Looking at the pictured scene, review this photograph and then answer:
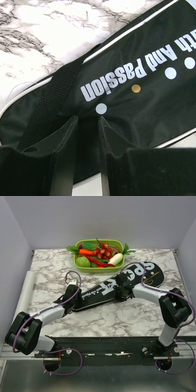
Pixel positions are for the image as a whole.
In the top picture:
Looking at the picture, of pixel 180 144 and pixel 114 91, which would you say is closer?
pixel 114 91

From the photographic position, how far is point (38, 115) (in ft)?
0.503

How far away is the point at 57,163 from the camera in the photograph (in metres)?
0.068

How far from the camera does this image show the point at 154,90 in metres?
0.161

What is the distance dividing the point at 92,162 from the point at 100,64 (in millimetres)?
99

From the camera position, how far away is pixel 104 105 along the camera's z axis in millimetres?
159

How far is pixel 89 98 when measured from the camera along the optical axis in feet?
0.511

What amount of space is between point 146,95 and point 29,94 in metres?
0.116

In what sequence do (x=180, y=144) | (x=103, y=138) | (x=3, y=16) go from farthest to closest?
(x=180, y=144) → (x=3, y=16) → (x=103, y=138)

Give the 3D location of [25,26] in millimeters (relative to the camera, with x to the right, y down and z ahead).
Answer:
(-71, -70, 155)

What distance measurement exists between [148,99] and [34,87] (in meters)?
0.115

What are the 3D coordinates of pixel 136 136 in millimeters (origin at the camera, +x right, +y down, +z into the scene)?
(39, 39, 162)

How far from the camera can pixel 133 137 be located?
161mm

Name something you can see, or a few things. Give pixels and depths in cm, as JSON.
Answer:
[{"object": "bag", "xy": [155, 98], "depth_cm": 16.2}, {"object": "woven black strap", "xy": [51, 102], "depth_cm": 15.4}]

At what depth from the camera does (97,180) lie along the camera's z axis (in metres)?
0.191

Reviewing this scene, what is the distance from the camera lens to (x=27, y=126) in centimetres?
15.4

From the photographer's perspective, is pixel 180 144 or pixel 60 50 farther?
pixel 180 144

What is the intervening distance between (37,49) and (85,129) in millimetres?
93
